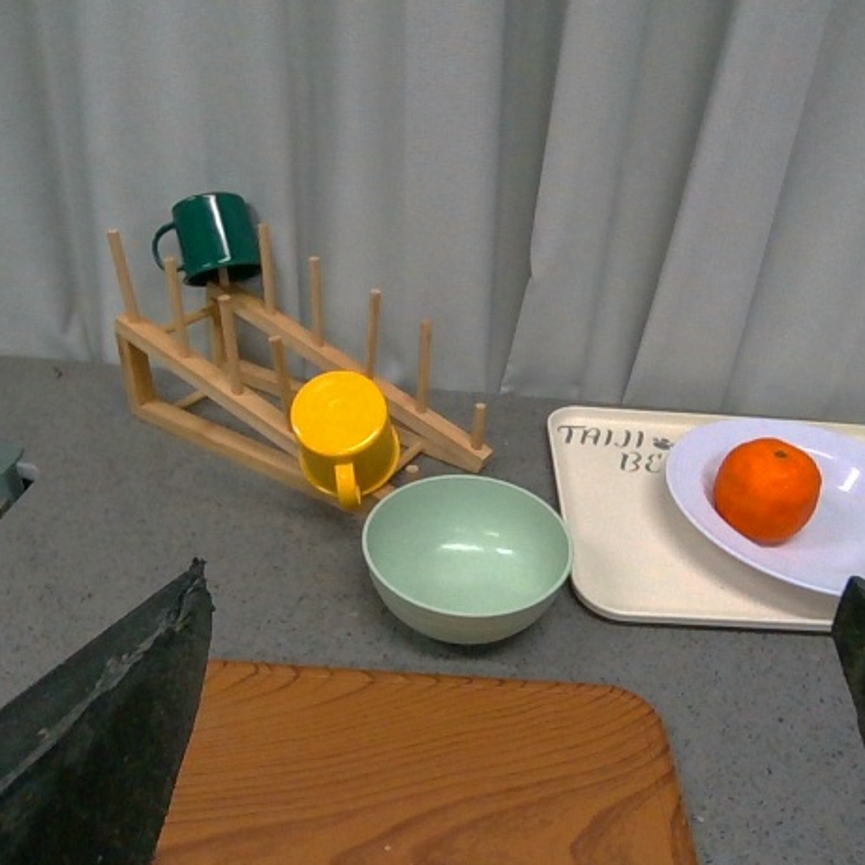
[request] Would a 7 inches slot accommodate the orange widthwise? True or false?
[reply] True.
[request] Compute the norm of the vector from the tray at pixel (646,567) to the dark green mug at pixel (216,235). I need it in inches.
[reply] 18.1 inches.
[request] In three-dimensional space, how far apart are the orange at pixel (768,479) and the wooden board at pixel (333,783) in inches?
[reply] 14.4 inches.
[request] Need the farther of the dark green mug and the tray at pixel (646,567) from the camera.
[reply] The dark green mug.
